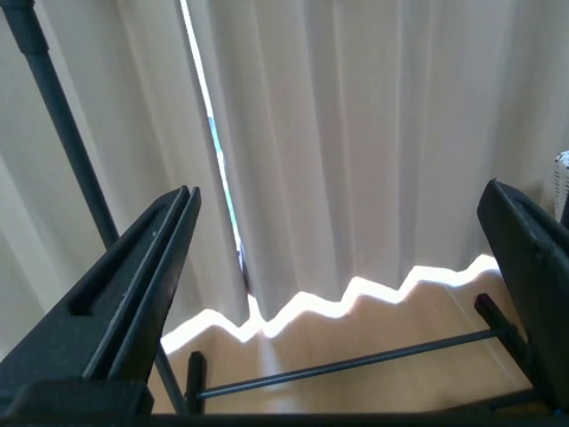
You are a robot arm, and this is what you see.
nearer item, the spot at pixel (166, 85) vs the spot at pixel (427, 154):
spot at pixel (166, 85)
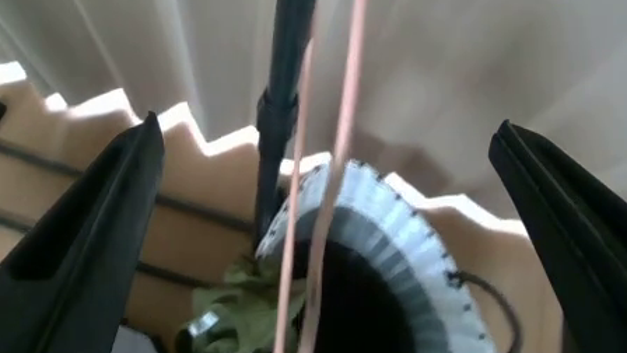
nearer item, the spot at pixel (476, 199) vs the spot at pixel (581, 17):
spot at pixel (581, 17)
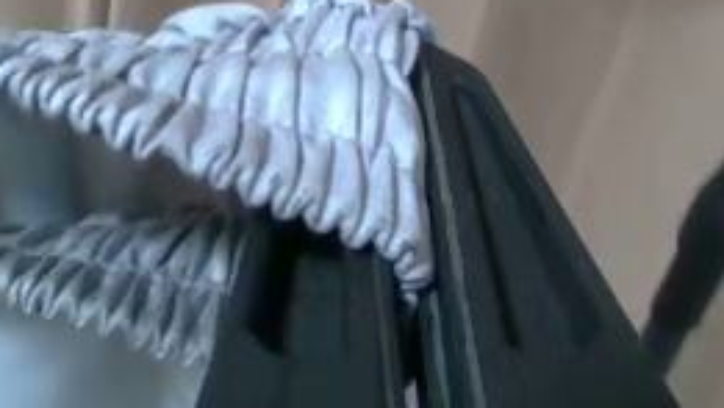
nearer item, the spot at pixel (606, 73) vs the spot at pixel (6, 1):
spot at pixel (606, 73)
